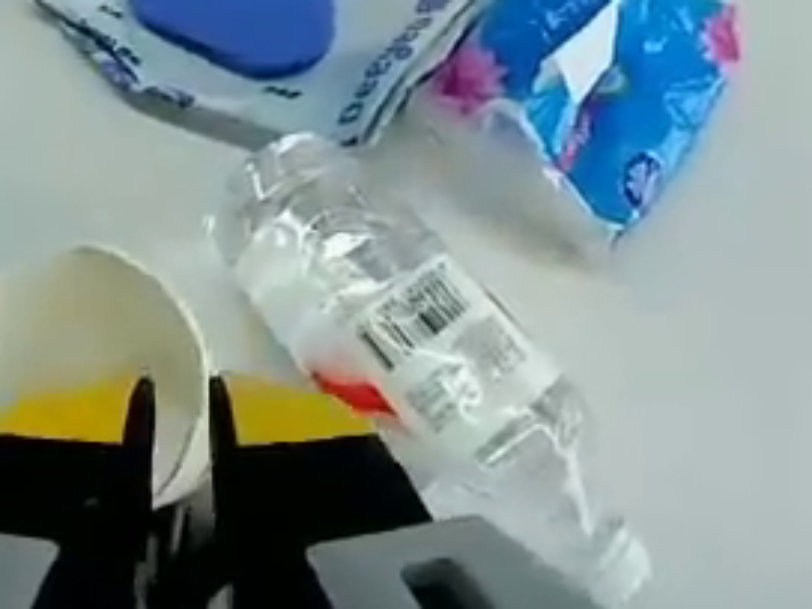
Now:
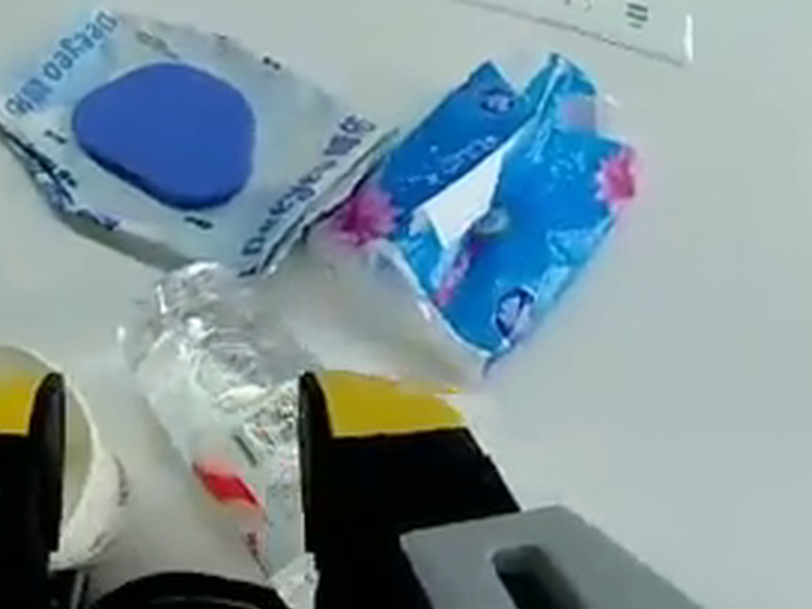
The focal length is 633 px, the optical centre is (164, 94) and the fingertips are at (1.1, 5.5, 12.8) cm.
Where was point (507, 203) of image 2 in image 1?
[622, 61]
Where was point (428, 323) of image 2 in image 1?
[555, 192]
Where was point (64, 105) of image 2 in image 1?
out of view
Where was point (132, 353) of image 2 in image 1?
[227, 245]
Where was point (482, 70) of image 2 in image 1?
out of view
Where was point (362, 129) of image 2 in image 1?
out of view
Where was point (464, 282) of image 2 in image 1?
[586, 147]
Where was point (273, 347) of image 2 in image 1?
[396, 225]
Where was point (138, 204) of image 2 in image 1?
[211, 77]
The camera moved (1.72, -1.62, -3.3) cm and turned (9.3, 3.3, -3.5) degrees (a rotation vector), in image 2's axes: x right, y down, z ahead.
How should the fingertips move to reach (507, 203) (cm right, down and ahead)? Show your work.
In image 1: (622, 61)
Lens distortion: too large to triangulate
Depth by eye ~ 23.0 cm
Right of the camera ~ 14.0 cm
Down from the camera ~ 4.5 cm
From the fingertips = (right, down, depth) - fingertips = (14.0, 4.5, 23.0) - (1.1, 5.5, 12.8) = (12.9, -1.0, 10.2) cm
Between the fingers? no
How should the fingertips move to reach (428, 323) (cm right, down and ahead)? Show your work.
In image 1: (555, 192)
Lens distortion: too large to triangulate
Depth by eye ~ 22.1 cm
Right of the camera ~ 10.3 cm
Down from the camera ~ 9.0 cm
From the fingertips = (right, down, depth) - fingertips = (10.3, 9.0, 22.1) - (1.1, 5.5, 12.8) = (9.2, 3.5, 9.3) cm
Between the fingers? no
